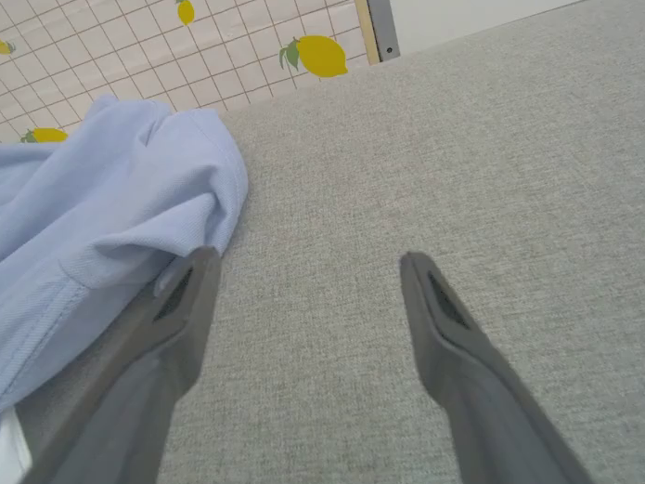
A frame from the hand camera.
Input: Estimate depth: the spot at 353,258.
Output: The camera sees the spot at 353,258 at a depth of 20.0 cm.
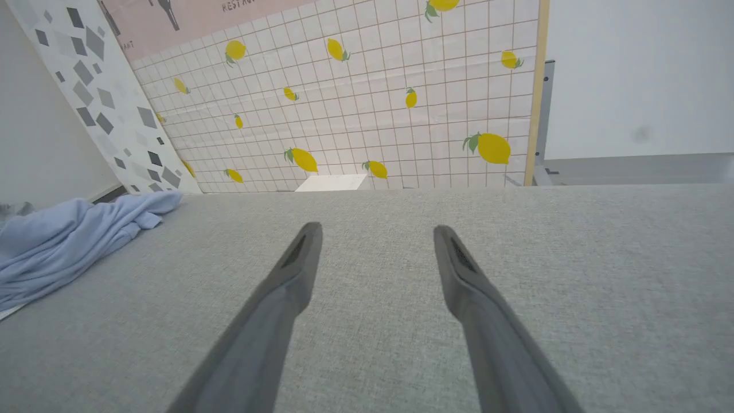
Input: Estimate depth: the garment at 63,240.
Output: The camera sees the garment at 63,240 at a depth of 28.9 cm.
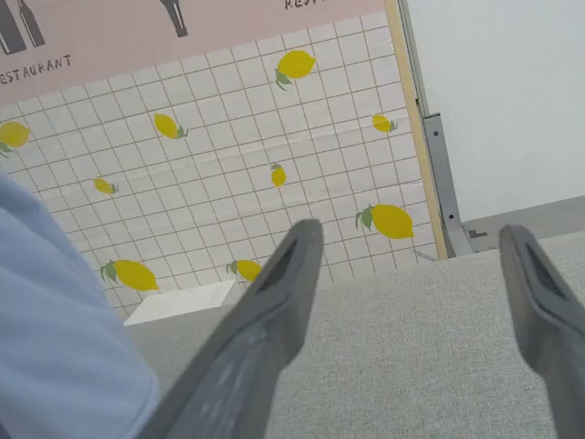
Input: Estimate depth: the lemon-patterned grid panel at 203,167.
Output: The camera sees the lemon-patterned grid panel at 203,167 at a depth of 95.8 cm.
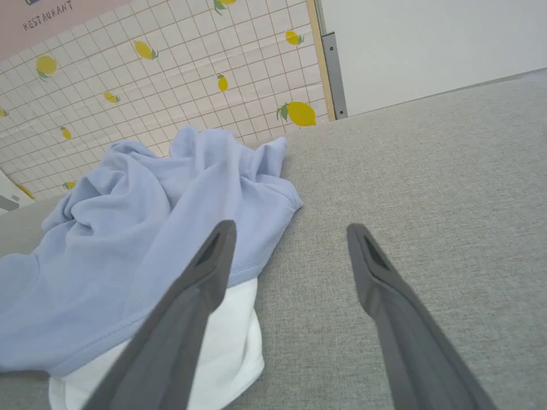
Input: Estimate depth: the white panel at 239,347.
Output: The camera sees the white panel at 239,347 at a depth of 15.4 cm.
